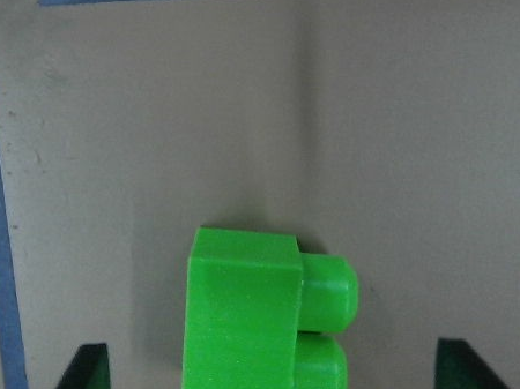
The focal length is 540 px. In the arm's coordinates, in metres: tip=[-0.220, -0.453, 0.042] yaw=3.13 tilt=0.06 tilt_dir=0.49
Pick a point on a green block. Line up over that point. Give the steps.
Green block: pixel (255, 345)
Spot straight below the gripper: (268, 328)
Gap right in the picture ≈ -0.005 m
Gap up in the picture ≈ -0.006 m
Picture right, in the arm's axes = (cos(yaw), sin(yaw)) = (cos(3.13), sin(3.13)) = (-1.000, 0.012)
Picture up, in the arm's axes = (-sin(yaw), cos(yaw)) = (-0.012, -1.000)
Move = gap right · picture right + gap up · picture up = -0.005 · (-1.000, 0.012) + (-0.006) · (-0.012, -1.000) = (0.005, 0.006) m
Goal = tip + move = (-0.220, -0.453) + (0.005, 0.006) = (-0.215, -0.447) m
Length of the move = √(0.005² + 0.006²) = 0.008 m
Lined up to begin with (within 0.02 m)? 0.008 < 0.02, so yes
